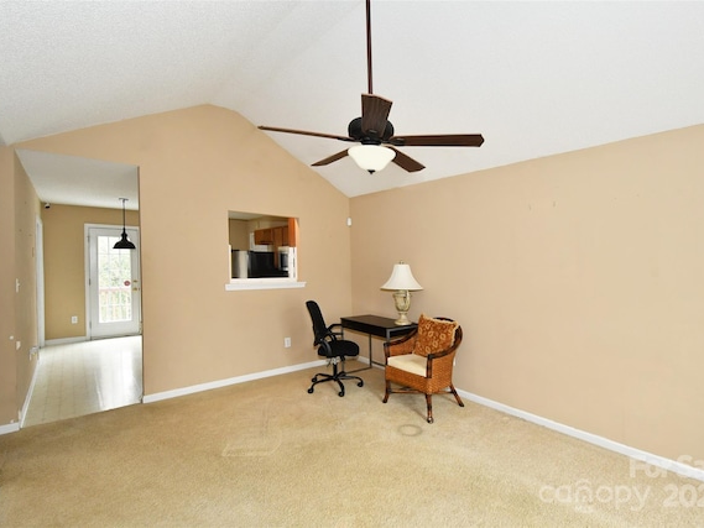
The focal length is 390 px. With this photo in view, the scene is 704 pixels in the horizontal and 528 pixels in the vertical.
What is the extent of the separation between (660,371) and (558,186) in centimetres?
154

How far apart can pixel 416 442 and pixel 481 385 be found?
3.70ft

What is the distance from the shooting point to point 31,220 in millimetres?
4845

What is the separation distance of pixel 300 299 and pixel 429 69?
10.5 feet

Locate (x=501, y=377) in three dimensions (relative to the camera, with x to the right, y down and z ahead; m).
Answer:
(1.42, 1.08, 3.64)

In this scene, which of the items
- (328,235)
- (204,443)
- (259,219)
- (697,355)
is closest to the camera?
(697,355)

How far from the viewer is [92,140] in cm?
370

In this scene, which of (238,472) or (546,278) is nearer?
(238,472)

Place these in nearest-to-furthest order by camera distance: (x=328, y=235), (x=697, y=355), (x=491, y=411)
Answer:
1. (x=697, y=355)
2. (x=491, y=411)
3. (x=328, y=235)

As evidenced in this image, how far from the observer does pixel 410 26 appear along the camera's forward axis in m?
2.59

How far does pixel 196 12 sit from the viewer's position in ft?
7.17

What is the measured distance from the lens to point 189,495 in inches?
94.7

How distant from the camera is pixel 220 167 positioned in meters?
4.44

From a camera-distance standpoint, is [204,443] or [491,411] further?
[491,411]

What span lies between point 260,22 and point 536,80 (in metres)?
1.91

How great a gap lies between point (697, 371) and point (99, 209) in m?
8.56

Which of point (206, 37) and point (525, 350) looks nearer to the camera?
point (206, 37)

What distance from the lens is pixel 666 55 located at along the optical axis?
211 centimetres

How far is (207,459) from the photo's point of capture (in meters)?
2.83

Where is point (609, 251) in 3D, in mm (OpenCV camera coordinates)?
(1930, -92, 2853)

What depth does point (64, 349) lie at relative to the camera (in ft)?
21.6

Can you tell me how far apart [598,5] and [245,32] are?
2.15 metres

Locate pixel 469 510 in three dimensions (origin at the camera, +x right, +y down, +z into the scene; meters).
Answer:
(0.67, 1.41, 2.20)
